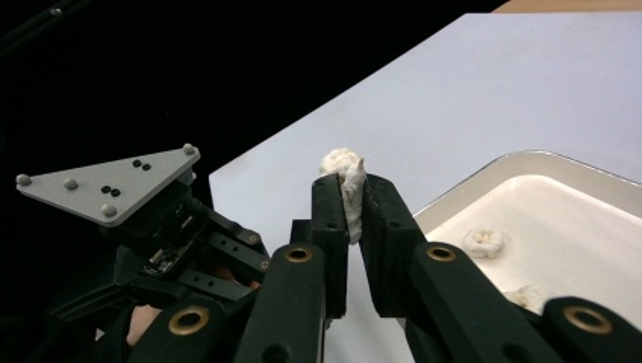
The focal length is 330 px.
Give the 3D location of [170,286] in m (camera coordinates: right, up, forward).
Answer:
(-0.086, -0.061, 0.188)

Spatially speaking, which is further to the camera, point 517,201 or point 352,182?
point 517,201

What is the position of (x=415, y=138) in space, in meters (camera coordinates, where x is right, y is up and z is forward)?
(0.101, 0.045, 0.348)

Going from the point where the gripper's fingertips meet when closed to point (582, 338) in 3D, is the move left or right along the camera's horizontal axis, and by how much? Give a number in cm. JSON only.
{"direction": "right", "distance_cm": 3.1}

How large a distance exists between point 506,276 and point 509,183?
0.08 meters

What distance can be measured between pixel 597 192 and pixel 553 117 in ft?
0.34

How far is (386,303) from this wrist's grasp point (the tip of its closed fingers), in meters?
0.04

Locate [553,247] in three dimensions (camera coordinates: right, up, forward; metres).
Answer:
(0.138, -0.039, 0.193)

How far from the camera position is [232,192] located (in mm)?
448

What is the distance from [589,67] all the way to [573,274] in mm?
229

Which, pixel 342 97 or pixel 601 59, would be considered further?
pixel 342 97

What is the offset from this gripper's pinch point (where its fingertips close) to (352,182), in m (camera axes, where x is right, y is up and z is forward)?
(0.002, 0.006, 0.001)

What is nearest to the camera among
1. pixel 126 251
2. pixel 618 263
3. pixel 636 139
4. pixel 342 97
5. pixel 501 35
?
pixel 618 263

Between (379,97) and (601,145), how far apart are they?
0.28m

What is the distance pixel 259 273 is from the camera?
0.20 meters

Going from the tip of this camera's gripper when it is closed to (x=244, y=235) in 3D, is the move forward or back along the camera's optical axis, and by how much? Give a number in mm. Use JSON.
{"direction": "forward", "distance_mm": 107}

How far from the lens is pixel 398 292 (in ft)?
0.26

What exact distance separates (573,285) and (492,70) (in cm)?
28.2

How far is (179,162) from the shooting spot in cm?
18.2

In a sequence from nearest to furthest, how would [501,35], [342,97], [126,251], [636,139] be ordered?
1. [126,251]
2. [636,139]
3. [501,35]
4. [342,97]

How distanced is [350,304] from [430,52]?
0.42 m

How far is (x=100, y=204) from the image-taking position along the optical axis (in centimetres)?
16.5

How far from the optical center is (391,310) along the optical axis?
0.270 feet

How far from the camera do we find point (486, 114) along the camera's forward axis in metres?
0.32

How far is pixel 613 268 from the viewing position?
0.557 feet

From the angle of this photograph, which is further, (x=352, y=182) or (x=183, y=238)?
(x=183, y=238)

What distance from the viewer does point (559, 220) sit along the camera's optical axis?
0.666ft
